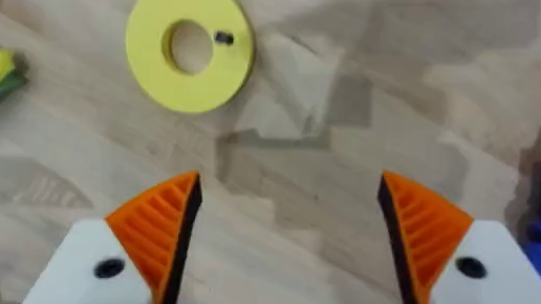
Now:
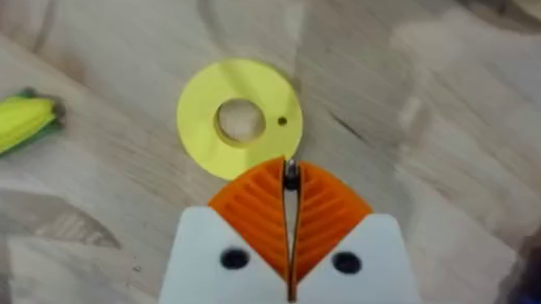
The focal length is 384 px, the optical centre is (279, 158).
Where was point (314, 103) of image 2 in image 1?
[262, 24]
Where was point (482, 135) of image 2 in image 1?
[449, 35]
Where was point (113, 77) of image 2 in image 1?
[67, 25]
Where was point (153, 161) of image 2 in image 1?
[114, 108]
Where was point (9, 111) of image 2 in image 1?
out of view
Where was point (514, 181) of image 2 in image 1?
[496, 84]
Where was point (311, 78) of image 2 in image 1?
out of view
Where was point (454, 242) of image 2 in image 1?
[442, 165]
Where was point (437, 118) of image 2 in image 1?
[395, 23]
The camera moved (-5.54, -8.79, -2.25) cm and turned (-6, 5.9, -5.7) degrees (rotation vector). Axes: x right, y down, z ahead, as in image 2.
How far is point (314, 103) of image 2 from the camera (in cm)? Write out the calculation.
Match in image 1: (262, 24)
Lens distortion: small
Corrected for the turn = (262, 24) rotated by (6, -5.9, 5.7) degrees = (237, -27)
Disparity in y = -27 − 103 = -130 px
Pixels from centre = -27 − 158 = -185 px
Depth = (focal length × move down − pixels from centre × move ahead) ÷ disparity = (384 × (-8.79) − (-185) × (-2.25)) ÷ (-130) = (-3375.36 − 416.25) ÷ (-130) = -3791.61 ÷ (-130) = 29.2 cm
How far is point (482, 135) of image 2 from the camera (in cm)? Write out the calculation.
Match in image 1: (449, 35)
Lens distortion: small
Corrected for the turn = (449, 35) rotated by (6, -5.9, 5.7) degrees = (422, 11)
Disparity in y = 11 − 135 = -124 px
Pixels from centre = 11 − 158 = -147 px
Depth = (focal length × move down − pixels from centre × move ahead) ÷ disparity = (384 × (-8.79) − (-147) × (-2.25)) ÷ (-124) = (-3375.36 − 330.75) ÷ (-124) = -3706.11 ÷ (-124) = 29.9 cm
